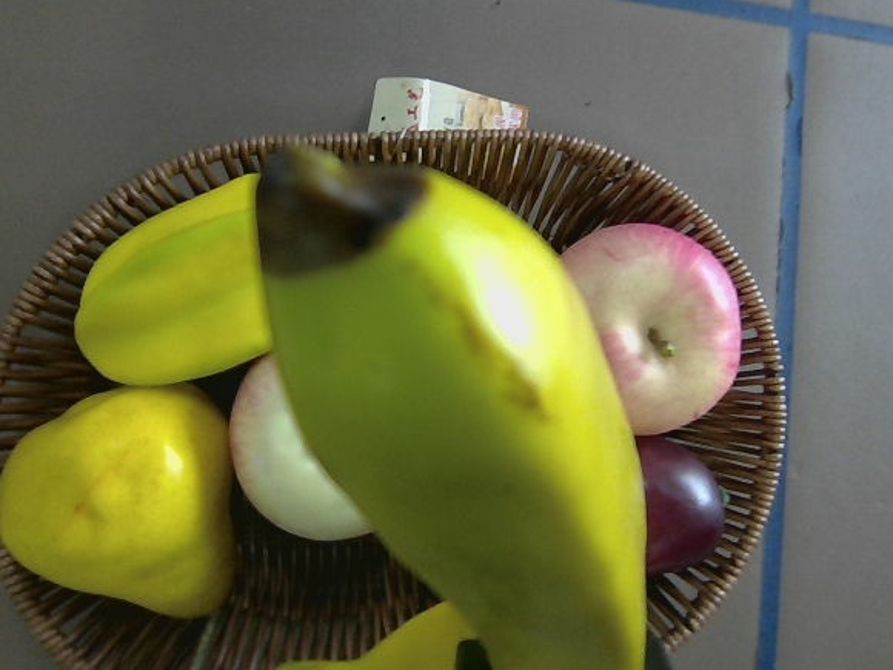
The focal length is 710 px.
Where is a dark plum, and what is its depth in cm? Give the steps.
Location: (678, 502)
Edges: (679, 446), (688, 566)
Apparent size = sqrt((688 - 679)^2 + (566 - 446)^2) = 120 px
Physical size ≈ 4.5 cm
Depth = focal length * physical size / apparent size = 710 * 4.5 / 120 = 26.6 cm
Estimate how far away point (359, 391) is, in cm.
9.4
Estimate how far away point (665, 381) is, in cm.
25.6
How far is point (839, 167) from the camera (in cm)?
36.4
